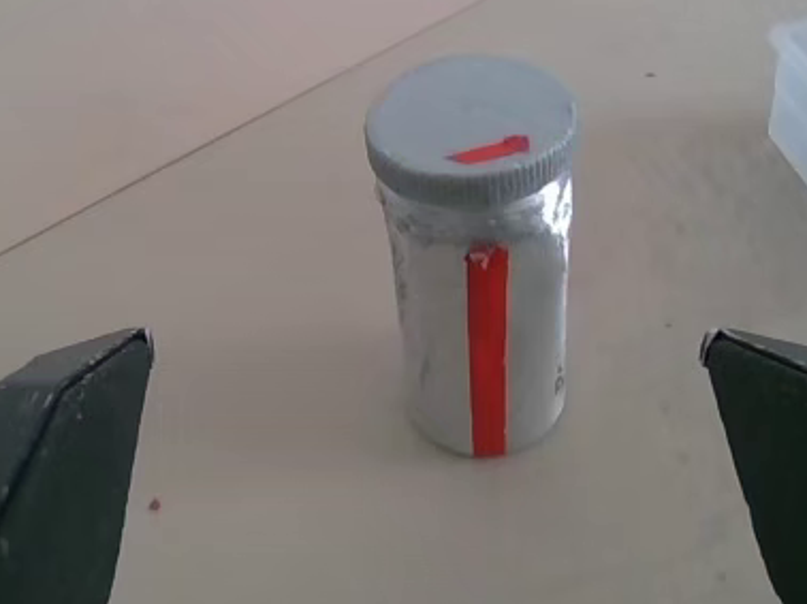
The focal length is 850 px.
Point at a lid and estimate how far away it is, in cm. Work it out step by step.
Location: (470, 133)
Edges: (366, 132), (575, 132)
Span in pixels = 575 − 366 = 209 px
Physical span ≈ 4.5 cm
Distance from the camera = focal length × physical span / span in pixels = 850 × 4.5 / 209 = 18.3 cm
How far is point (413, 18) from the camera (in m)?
0.420
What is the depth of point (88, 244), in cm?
33.8
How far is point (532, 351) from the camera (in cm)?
21.7
